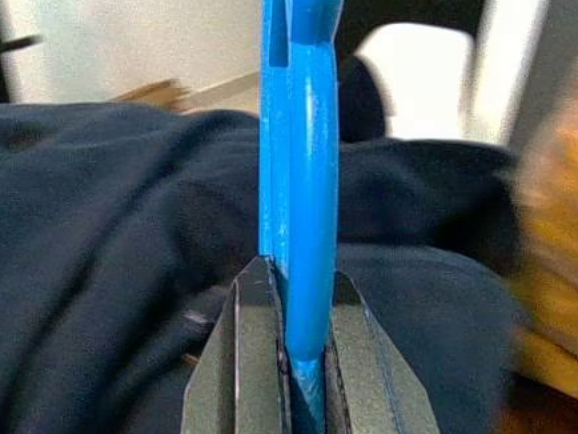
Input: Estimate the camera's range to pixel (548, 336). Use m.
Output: 0.339 m
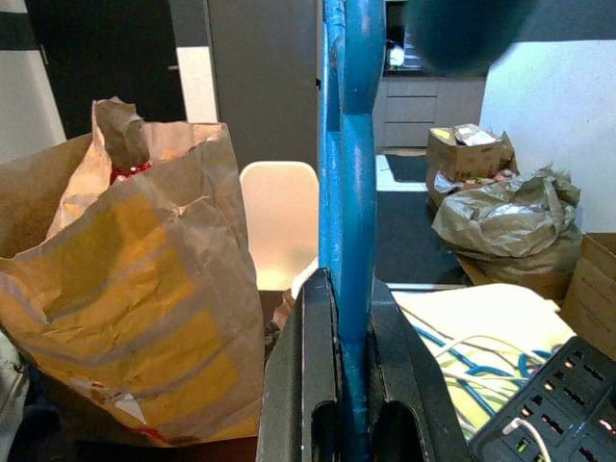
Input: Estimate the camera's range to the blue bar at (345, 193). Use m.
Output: 0.071 m
